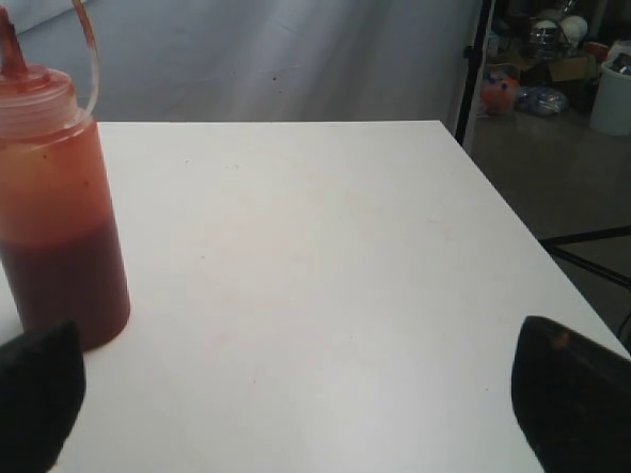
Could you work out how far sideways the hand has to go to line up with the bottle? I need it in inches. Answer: left: 5.1 inches
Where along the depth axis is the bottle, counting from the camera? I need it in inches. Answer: 11.2 inches
